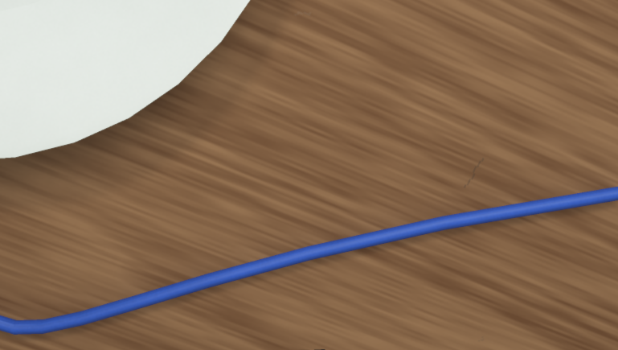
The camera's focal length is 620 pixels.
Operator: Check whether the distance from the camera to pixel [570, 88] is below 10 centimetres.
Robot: no
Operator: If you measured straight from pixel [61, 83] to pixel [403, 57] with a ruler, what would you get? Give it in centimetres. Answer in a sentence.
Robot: The straight-line distance between pixel [61, 83] and pixel [403, 57] is 10.8 centimetres.
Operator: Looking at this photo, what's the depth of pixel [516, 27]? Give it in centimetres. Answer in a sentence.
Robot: From the lens, pixel [516, 27] is about 20.5 centimetres away.
